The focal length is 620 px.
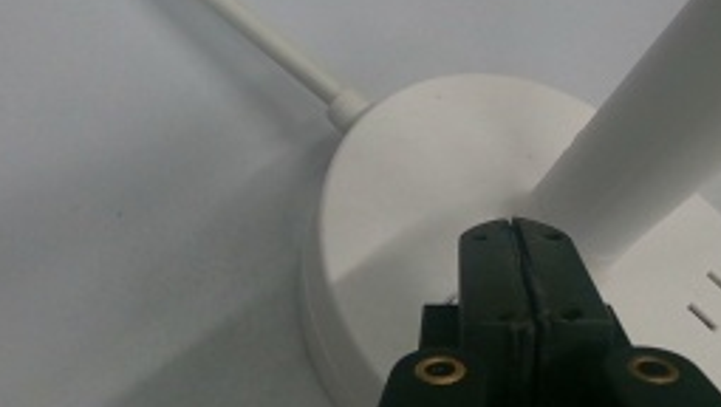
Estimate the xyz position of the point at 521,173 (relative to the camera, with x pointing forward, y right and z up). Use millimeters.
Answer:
(139, 37, 7)

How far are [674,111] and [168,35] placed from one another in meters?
0.138

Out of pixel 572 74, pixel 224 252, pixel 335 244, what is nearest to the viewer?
pixel 335 244

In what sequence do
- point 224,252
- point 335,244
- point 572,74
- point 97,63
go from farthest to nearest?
point 572,74, point 97,63, point 224,252, point 335,244

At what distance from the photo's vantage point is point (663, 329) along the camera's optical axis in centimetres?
12.4

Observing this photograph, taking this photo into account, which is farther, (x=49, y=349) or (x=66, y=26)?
(x=66, y=26)

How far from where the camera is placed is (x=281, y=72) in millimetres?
180

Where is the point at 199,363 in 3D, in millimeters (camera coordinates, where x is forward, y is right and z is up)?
(132, -33, -33)

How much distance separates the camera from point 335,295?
0.114 metres

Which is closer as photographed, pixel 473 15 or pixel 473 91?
pixel 473 91

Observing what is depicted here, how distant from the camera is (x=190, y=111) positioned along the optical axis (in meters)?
0.166

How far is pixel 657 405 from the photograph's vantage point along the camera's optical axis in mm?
59

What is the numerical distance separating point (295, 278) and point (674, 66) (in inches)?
3.73

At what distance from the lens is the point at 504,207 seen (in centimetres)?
13.2

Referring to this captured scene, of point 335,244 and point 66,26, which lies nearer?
point 335,244

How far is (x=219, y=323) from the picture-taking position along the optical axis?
0.137 meters

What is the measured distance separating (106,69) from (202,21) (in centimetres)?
3.1

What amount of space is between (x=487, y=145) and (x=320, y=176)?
4.6cm

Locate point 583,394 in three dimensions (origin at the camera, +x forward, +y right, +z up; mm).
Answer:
(71, 27, -23)

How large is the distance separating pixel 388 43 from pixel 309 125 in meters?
0.046

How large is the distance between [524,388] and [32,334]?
10.1 cm

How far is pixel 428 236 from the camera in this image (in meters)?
0.124

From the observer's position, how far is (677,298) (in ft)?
0.428
